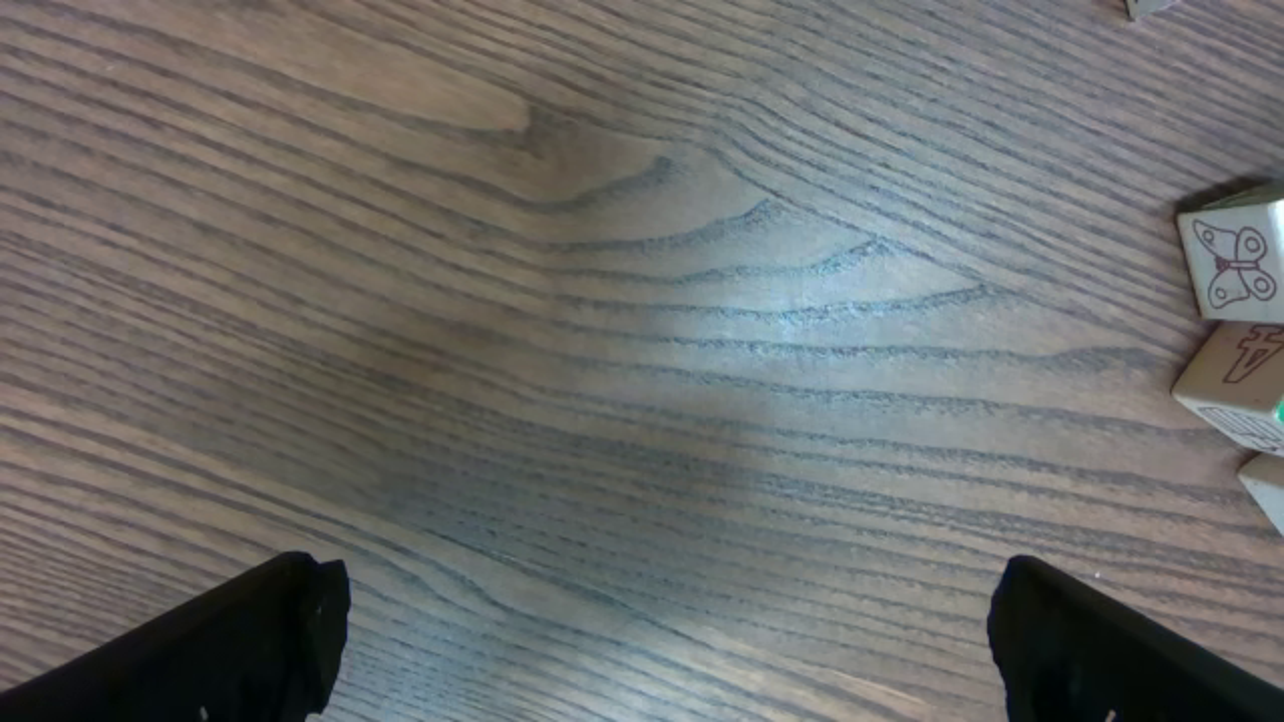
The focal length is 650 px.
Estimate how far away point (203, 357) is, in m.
0.179
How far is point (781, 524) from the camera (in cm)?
18.7
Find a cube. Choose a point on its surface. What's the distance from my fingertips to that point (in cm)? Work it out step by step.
Where the fingertips would meet: at (637, 593), depth ≈ 9.5 cm
Cube: at (1232, 237), depth ≈ 16.3 cm
Ahead = object depth − fingertip depth = 16.3 − 9.5 = 6.8 cm
Right of the fingertips ≈ 14.9 cm
Down from the fingertips ≈ -6.5 cm
Total distance = √(ahead² + right² + down²) = √(6.8² + 14.9² + (-6.5)²) = 17.6 cm
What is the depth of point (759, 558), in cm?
18.8
